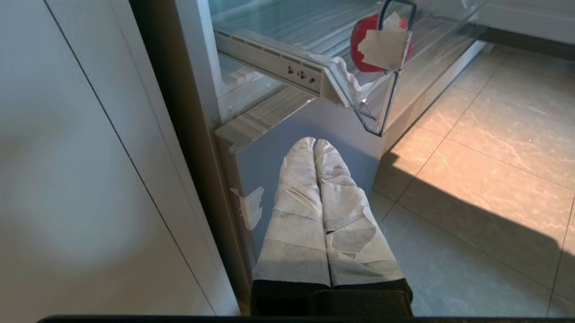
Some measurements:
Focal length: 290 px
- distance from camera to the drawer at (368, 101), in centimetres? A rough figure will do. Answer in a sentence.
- Seen from the camera, the drawer at (368, 101) lies at a depth of 34 centimetres.
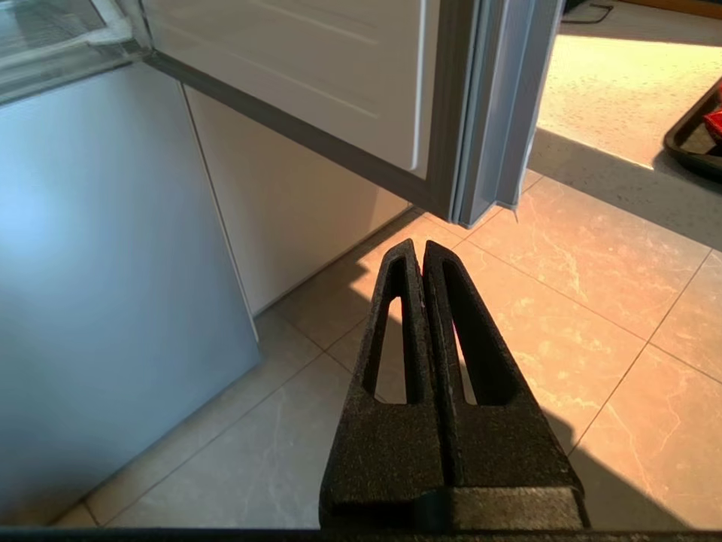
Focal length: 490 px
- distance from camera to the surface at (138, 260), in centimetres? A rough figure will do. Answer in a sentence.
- Seen from the camera, the surface at (138, 260) lies at a depth of 84 centimetres.
